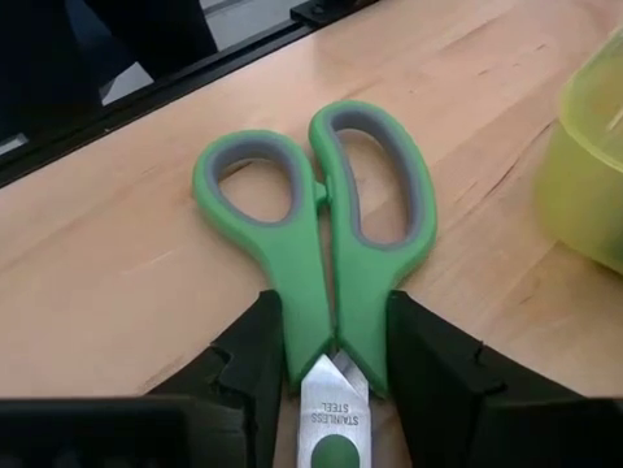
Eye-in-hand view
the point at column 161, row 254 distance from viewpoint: 13.9 cm
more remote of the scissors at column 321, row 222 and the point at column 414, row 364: The scissors at column 321, row 222
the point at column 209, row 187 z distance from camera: 13.0 cm
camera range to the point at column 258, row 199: 13.9 cm
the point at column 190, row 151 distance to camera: 16.5 cm
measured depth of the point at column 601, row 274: 12.0 cm
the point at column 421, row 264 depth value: 12.5 cm
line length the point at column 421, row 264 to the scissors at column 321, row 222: 3.2 cm
